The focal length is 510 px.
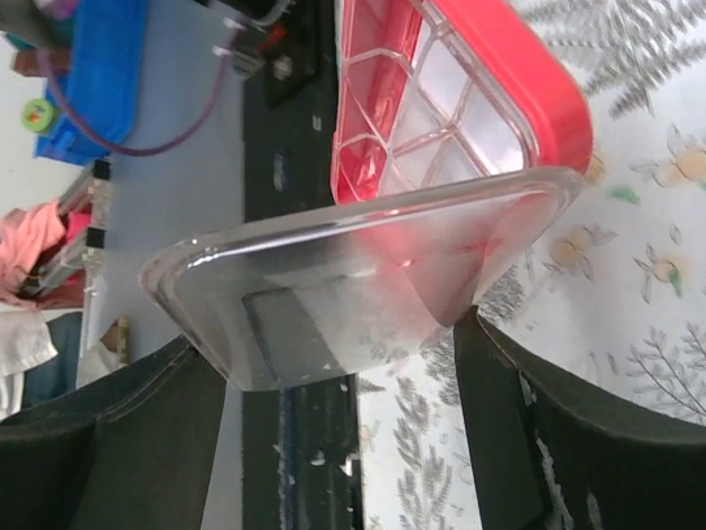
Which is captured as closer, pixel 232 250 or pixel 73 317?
pixel 232 250

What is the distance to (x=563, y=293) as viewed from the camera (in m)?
0.228

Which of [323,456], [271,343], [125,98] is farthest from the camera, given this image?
[125,98]

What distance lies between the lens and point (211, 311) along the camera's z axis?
0.246 ft

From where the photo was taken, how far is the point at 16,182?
1.993 meters

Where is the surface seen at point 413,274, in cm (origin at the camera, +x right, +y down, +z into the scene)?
(1.0, 0.1, 8.6)

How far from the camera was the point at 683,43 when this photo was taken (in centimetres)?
20.6

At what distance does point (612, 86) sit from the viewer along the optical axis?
225 mm

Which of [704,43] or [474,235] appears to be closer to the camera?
[474,235]

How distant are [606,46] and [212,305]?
0.759 feet

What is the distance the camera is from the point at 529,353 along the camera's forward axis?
0.360 ft

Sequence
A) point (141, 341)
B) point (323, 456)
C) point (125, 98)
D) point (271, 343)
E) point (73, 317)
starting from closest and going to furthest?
1. point (271, 343)
2. point (323, 456)
3. point (141, 341)
4. point (125, 98)
5. point (73, 317)

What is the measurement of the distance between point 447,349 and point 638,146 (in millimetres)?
131

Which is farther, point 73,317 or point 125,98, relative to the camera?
point 73,317

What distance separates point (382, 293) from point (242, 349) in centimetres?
2.8

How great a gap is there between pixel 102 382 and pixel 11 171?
2338 mm

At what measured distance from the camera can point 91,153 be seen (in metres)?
0.756

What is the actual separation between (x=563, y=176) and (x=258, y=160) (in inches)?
15.54

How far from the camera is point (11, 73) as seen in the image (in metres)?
2.065

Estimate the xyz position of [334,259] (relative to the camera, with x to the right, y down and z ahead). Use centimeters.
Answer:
(-0.3, -0.1, 7.2)

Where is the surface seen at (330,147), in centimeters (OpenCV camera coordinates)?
(-1.7, -8.5, 37.1)

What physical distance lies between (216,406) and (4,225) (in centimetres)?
97.2

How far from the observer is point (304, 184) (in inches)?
15.28
